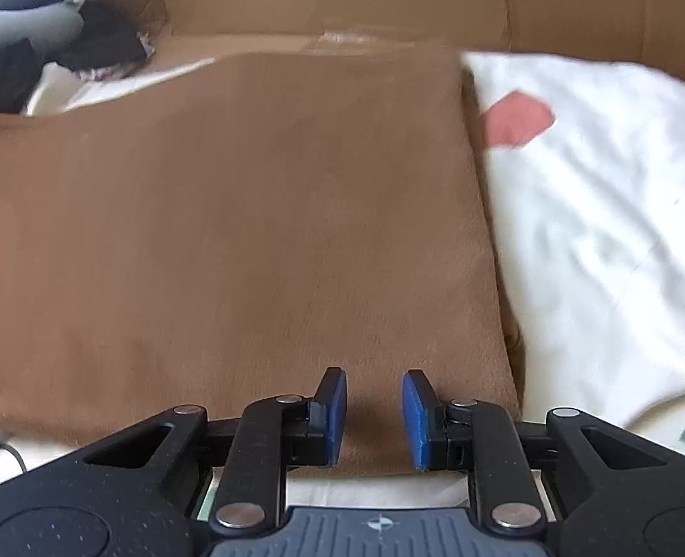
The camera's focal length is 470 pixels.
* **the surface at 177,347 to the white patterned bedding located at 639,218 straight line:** 10 in.
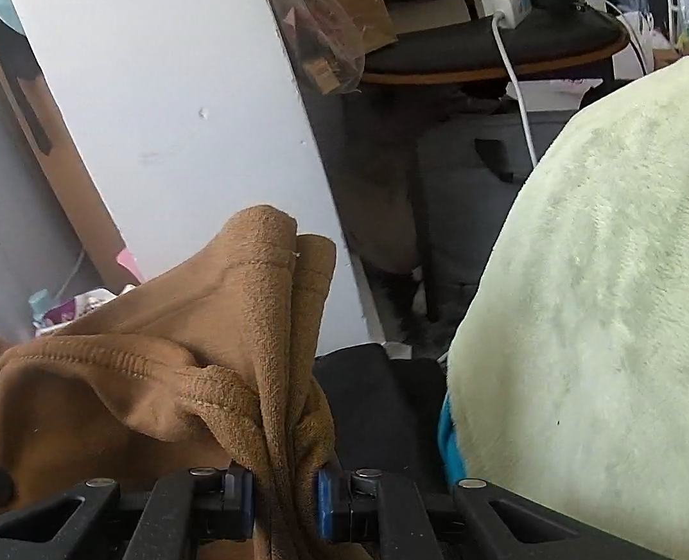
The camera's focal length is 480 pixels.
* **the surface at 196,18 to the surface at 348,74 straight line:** 7 in.
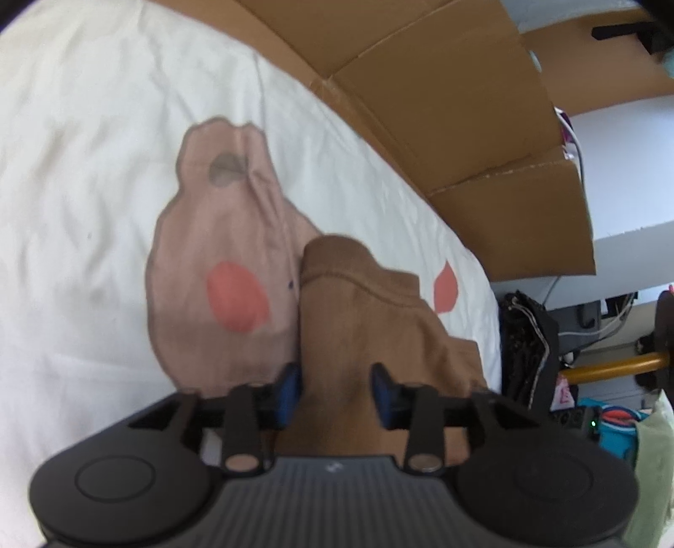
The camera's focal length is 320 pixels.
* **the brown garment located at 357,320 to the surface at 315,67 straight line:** 10 in.
